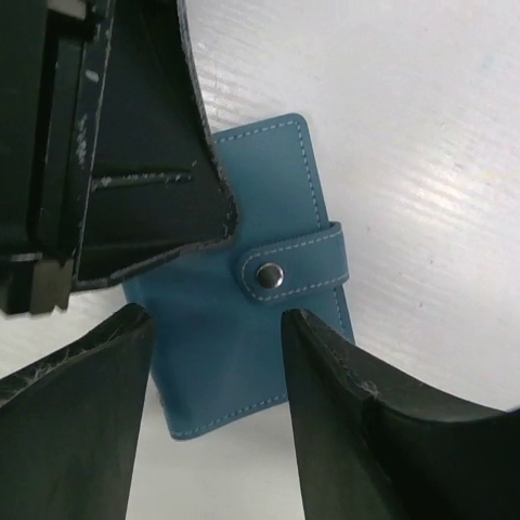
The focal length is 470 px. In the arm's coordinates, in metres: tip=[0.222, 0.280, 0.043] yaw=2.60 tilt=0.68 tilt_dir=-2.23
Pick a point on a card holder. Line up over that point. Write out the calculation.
Card holder: at (216, 297)
Spot straight below the gripper: (211, 298)
Offset right in the picture ≈ 0.001 m
Offset up in the picture ≈ 0.001 m
Picture right, in the arm's axes = (cos(yaw), sin(yaw)) = (cos(2.60), sin(2.60)) = (-0.857, 0.516)
Picture up, in the arm's axes = (-sin(yaw), cos(yaw)) = (-0.516, -0.857)
Move = offset right × picture right + offset up × picture up = 0.001 × (-0.857, 0.516) + 0.001 × (-0.516, -0.857) = (-0.001, 0.000) m
Target = tip + move = (0.222, 0.280) + (-0.001, 0.000) = (0.221, 0.280) m
Length of the move = √((-0.001)² + 0.000²) = 0.001 m
Lined up to begin with (within 0.02 m)? 0.001 < 0.02, so yes
